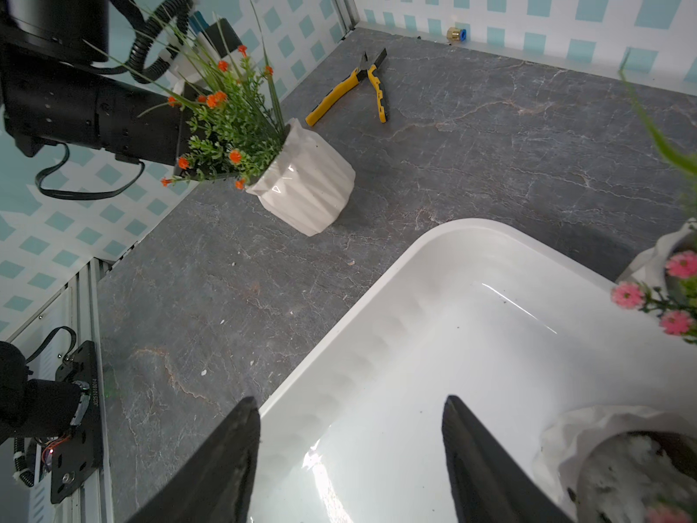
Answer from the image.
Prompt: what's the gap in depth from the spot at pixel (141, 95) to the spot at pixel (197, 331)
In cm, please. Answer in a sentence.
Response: Behind the spot at pixel (141, 95), at a greater camera distance, sits the spot at pixel (197, 331), by 16 cm.

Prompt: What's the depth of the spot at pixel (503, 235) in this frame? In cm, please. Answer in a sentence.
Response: The distance from the camera to the spot at pixel (503, 235) is 20 cm.

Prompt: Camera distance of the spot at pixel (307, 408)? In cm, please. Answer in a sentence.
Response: Measured from the camera, the spot at pixel (307, 408) is 24 cm away.

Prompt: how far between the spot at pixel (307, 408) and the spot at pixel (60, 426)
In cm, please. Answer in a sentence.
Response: The estimated distance from the spot at pixel (60, 426) to the spot at pixel (307, 408) is 39 cm.

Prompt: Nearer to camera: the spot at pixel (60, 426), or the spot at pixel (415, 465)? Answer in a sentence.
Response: In the comparison between the spot at pixel (60, 426) and the spot at pixel (415, 465), the closer to the camera is the spot at pixel (415, 465).

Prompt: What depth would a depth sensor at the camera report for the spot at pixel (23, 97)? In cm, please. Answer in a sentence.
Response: The camera depth at the spot at pixel (23, 97) is 21 cm.

